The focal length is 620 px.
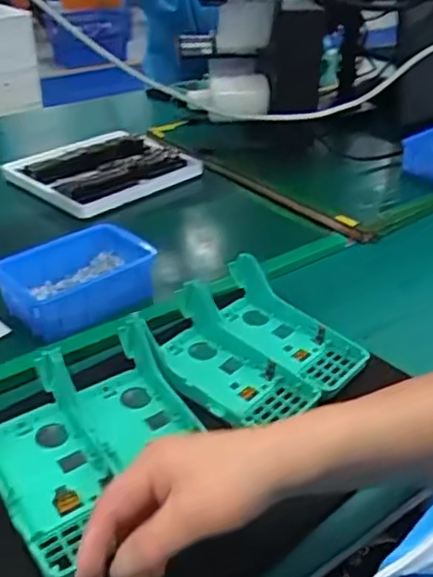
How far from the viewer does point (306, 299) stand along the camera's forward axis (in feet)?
2.377

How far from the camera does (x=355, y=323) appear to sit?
681 mm

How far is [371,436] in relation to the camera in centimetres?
36.6

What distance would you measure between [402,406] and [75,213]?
1.782 feet

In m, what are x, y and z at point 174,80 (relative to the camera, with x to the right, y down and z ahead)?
(-0.093, -0.455, 1.347)

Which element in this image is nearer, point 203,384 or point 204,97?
point 203,384

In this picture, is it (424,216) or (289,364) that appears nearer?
(289,364)

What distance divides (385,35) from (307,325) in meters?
0.750

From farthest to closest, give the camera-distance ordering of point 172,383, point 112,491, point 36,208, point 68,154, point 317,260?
1. point 68,154
2. point 36,208
3. point 317,260
4. point 172,383
5. point 112,491

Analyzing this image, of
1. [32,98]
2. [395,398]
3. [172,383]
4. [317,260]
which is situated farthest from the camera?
[32,98]

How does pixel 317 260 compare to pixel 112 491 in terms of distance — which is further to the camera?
pixel 317 260

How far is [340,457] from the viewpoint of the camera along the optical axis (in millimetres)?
359

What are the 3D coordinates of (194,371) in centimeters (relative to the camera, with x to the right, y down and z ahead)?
(-2.0, 7.5, 56.1)

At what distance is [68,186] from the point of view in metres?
0.840

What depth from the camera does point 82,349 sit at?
59.0 cm

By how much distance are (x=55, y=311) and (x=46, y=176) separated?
1.200 feet

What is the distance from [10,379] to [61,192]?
34.6cm

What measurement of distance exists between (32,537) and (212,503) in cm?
16.0

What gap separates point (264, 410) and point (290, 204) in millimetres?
386

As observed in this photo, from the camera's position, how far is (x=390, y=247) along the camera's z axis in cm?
77.7

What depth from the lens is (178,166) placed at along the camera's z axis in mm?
919

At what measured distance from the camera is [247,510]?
1.110 feet

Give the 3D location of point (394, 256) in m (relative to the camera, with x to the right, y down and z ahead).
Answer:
(0.221, -0.040, 0.763)
